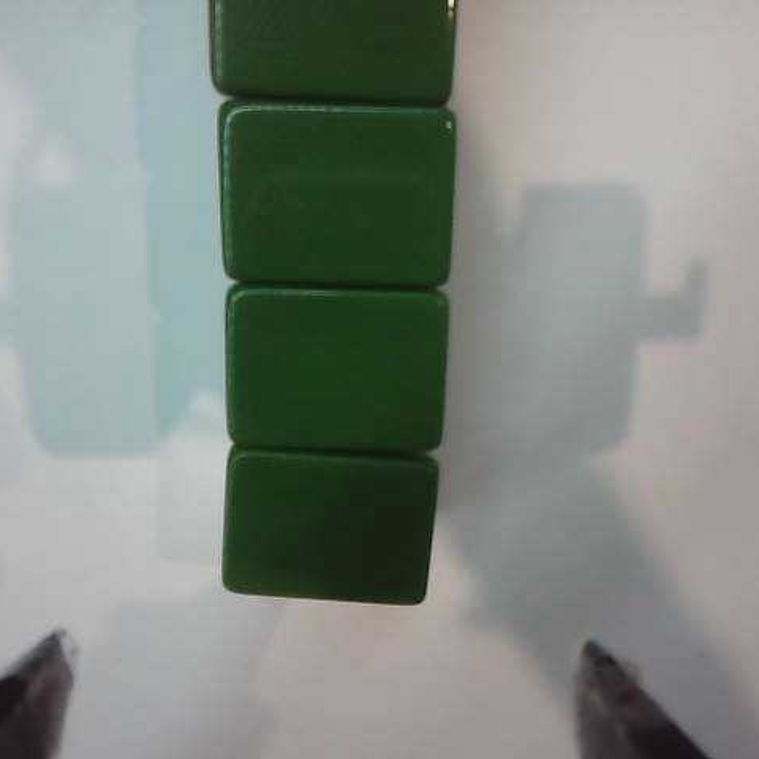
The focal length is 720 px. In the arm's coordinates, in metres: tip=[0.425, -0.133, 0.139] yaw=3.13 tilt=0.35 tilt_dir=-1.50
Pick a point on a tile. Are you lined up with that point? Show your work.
Tile: at (320, 525)
Spot straight below the gripper: (352, 521)
Gap right in the picture ~ -0.007 m
Gap up in the picture ~ -0.001 m
Picture right, in the arm's axes = (cos(yaw), sin(yaw)) = (cos(3.13), sin(3.13)) = (-1.000, 0.012)
Picture up, in the arm's axes = (-sin(yaw), cos(yaw)) = (-0.012, -1.000)
Move = gap right * picture right + gap up * picture up = -0.007 * (-1.000, 0.012) + (-0.001) * (-0.012, -1.000) = (0.007, 0.001) m
New position = tip + move = (0.425, -0.133) + (0.007, 0.001) = (0.432, -0.132) m
Distance to move = sqrt(0.007**2 + 0.001**2) = 0.007 m
Lined up (within 0.02 m)? 0.007 < 0.02, so yes
